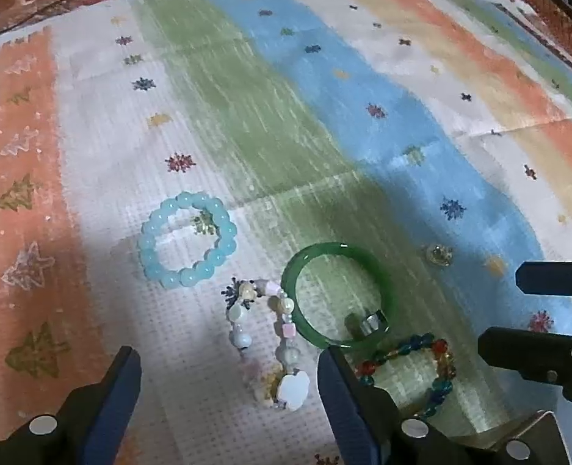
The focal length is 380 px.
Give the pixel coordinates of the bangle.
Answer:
(334, 292)

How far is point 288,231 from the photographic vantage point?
0.258 meters

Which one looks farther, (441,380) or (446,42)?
(446,42)

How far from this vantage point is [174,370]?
0.635 ft

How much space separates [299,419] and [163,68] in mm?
344

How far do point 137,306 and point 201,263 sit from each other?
49mm

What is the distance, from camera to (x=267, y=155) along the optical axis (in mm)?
296

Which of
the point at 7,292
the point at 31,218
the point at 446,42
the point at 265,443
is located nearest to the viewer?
the point at 265,443

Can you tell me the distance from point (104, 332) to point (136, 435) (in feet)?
0.215

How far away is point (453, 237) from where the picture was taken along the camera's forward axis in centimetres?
27.7

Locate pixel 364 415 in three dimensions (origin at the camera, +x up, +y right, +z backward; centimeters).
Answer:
(-4.3, 2.0, -8.2)

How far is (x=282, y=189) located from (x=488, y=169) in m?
0.210

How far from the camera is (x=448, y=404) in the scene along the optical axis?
207 millimetres

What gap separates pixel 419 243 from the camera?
27.0 cm

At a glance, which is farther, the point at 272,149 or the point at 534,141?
the point at 534,141

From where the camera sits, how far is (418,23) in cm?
50.4

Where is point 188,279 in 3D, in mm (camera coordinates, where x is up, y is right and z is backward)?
(-29, -60, -226)

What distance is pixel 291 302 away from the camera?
0.217 meters
